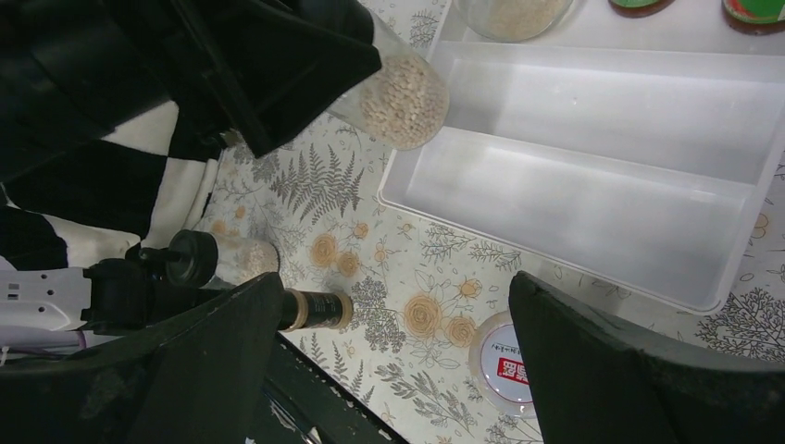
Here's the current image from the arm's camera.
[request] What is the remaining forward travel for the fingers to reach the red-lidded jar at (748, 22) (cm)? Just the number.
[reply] 19.2
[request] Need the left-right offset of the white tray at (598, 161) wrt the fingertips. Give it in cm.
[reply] right 15.7
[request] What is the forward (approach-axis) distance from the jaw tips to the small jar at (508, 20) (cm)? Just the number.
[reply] 31.2
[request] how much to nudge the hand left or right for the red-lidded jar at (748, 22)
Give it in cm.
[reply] right 23.4
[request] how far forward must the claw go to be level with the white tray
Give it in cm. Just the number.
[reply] 15.5
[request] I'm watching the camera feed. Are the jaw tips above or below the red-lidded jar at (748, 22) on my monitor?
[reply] below
